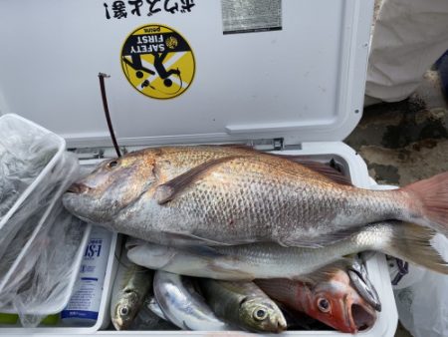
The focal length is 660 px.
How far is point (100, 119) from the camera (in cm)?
114.6
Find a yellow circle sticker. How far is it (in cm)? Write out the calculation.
Position in the image: (157, 62)
Opposite edges: (131, 33), (184, 91)
Span in the image = sqrt((184 - 131)^2 + (91 - 33)^2) = 79 px
Actual span: about 12.6 cm
Distance = focal length * actual span / span in the image = 660 * 12.6 / 79 = 105.3 cm
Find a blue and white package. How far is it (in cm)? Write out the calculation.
Position in the image: (89, 281)
Opposite edges: (77, 325), (104, 229)
Span in the image = sqrt((104 - 77)^2 + (325 - 229)^2) = 100 px
Actual span: about 15.2 cm
Distance = focal length * actual span / span in the image = 660 * 15.2 / 100 = 100.3 cm
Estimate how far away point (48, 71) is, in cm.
109.2
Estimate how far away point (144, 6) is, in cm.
101.6
